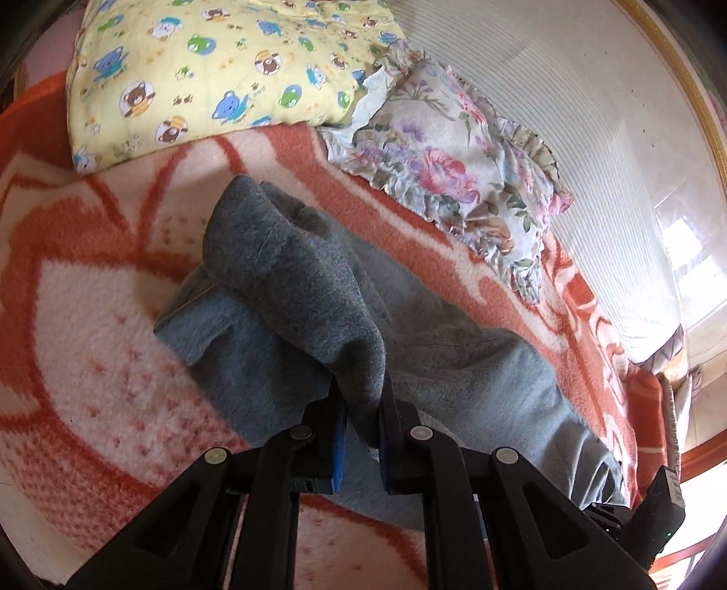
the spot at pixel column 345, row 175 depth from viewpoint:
0.310 meters
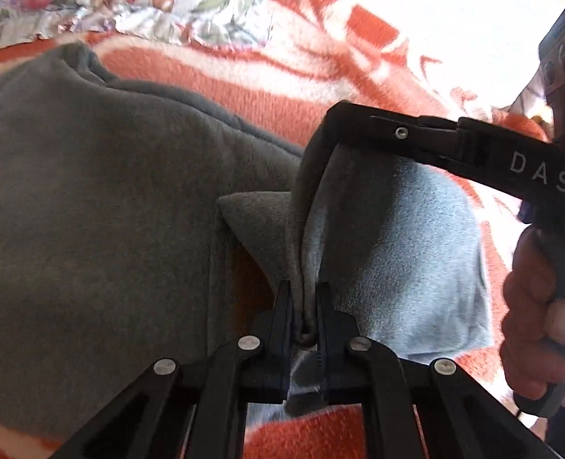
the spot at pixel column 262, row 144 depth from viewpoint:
0.184 meters
